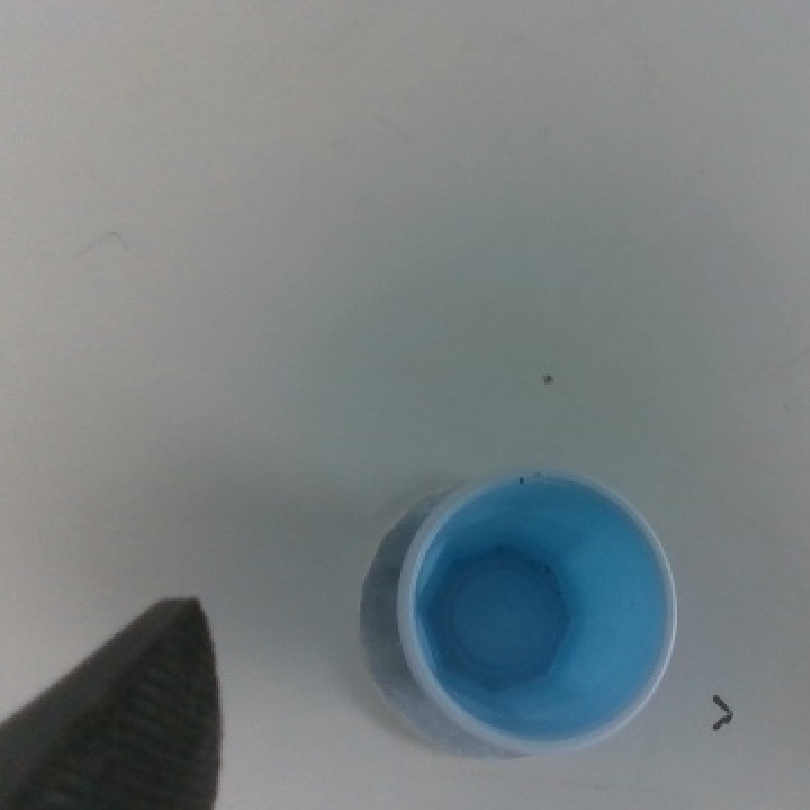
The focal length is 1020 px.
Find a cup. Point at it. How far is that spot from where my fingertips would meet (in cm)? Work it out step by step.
Where the fingertips would meet: pixel (544, 654), depth ≈ 11.9 cm
Cup: pixel (518, 597), depth ≈ 32.7 cm
Ahead = object depth − fingertip depth = 32.7 − 11.9 = 20.8 cm
Right of the fingertips ≈ -0.2 cm
Down from the fingertips ≈ 3.2 cm
Distance = √(ahead² + right² + down²) = √(20.8² + (-0.2)² + 3.2²) = 21.0 cm
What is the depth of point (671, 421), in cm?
36.5
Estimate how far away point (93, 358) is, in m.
0.338
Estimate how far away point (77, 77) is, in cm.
36.4
